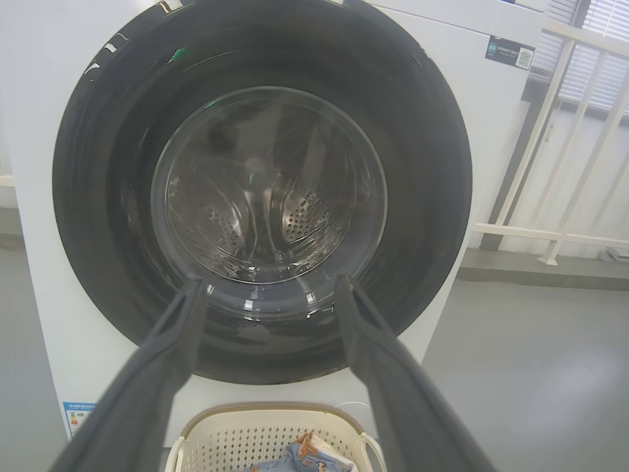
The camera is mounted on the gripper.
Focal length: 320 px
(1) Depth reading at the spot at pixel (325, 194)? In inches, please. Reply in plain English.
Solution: Around 17.3 inches.
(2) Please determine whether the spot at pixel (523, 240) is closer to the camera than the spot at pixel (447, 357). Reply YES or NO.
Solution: NO.
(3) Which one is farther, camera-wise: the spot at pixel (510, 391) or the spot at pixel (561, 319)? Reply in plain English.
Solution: The spot at pixel (561, 319) is the more distant one.
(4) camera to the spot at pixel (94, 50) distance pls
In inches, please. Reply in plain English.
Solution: Maybe 11.3 inches.
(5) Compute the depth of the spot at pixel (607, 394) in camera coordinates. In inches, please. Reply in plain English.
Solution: Depth: 36.3 inches.
